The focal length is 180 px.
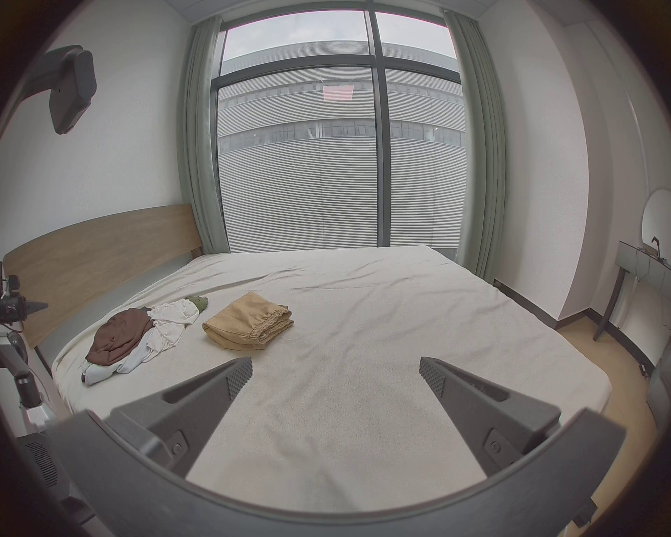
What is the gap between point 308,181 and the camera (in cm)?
138.4

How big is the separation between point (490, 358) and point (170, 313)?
1018mm

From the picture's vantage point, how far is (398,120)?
44.21 inches

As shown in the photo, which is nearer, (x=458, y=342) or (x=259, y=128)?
(x=458, y=342)

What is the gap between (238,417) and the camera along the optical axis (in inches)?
10.55

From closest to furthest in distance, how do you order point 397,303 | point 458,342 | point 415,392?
point 415,392 → point 458,342 → point 397,303

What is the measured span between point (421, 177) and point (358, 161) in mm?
523

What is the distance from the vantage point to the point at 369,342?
1.516ft

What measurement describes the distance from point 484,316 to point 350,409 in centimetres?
53.6

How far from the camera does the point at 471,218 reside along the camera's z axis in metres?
1.214

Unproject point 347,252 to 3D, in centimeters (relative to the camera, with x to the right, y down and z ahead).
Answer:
(9.0, -12.3, 129.6)

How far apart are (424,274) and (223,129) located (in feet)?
6.340

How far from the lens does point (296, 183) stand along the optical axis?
1384 mm

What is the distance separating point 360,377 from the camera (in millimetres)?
359

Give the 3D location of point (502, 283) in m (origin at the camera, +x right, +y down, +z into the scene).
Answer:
(1.457, 0.118, 1.228)

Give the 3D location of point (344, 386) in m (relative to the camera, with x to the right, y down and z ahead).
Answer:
(0.020, 0.246, 0.340)

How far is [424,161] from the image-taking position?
1.222 meters

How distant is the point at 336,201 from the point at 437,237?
36.22 inches

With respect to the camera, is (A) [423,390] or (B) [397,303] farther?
(B) [397,303]

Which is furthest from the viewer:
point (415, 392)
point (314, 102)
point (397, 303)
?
point (314, 102)

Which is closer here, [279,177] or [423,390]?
[423,390]

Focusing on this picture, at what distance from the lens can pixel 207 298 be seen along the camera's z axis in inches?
26.52

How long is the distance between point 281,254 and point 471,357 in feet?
4.155
